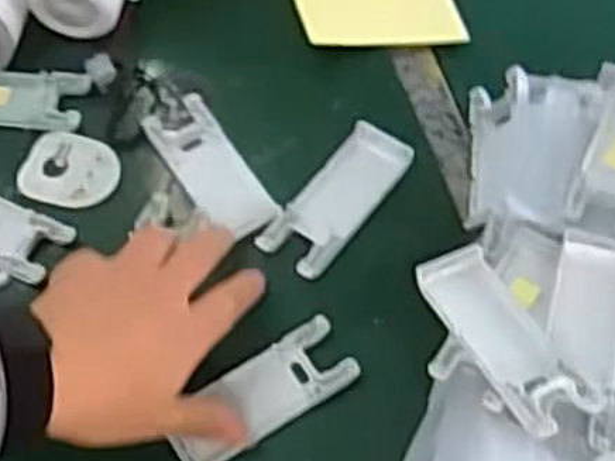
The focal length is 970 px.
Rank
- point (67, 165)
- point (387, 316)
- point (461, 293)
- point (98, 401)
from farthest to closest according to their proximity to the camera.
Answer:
point (67, 165) > point (387, 316) > point (461, 293) > point (98, 401)

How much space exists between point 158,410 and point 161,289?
0.202 ft

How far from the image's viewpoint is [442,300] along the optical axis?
48.5 cm

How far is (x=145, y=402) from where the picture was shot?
45.3 centimetres

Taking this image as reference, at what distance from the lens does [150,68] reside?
64.0cm

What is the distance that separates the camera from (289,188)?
23.24 inches

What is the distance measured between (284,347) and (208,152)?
142 millimetres

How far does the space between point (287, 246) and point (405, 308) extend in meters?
0.079

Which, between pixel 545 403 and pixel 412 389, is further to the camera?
pixel 412 389

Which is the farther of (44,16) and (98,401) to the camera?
(44,16)

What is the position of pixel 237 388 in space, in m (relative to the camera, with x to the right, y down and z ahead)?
(-0.038, 0.087, 0.528)

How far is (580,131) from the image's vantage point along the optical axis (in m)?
0.552

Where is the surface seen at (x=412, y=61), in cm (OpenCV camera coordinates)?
(7.0, -11.3, 65.6)

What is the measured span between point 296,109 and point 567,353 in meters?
0.244

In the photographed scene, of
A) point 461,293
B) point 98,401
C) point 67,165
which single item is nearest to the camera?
point 98,401

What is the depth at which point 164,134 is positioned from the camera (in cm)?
61.3

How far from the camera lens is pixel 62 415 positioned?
42.9 centimetres

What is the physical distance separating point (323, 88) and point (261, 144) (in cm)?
5.7

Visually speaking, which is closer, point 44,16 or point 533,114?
point 533,114

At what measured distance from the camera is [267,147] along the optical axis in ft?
2.000

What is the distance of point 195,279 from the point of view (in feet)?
1.649

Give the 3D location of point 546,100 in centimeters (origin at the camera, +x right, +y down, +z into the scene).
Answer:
(14.2, -7.7, 58.3)
